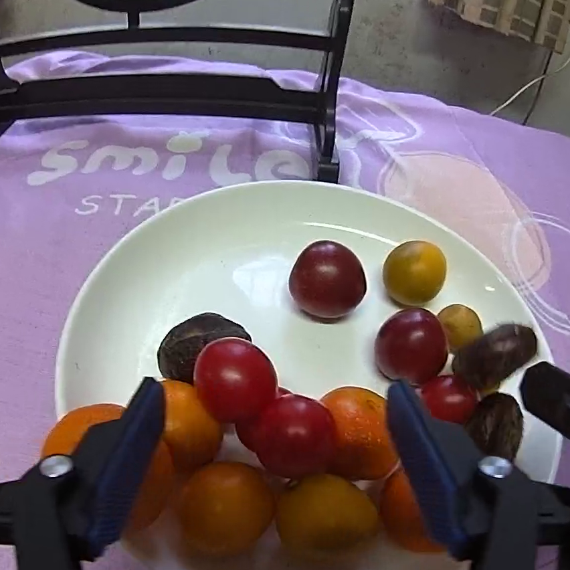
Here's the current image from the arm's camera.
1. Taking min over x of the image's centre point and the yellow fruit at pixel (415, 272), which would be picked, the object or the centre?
the centre
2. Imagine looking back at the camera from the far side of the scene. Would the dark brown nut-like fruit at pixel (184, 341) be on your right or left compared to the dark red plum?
right
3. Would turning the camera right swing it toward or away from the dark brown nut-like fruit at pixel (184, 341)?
away from
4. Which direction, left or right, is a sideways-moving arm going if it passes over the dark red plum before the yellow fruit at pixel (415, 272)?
right
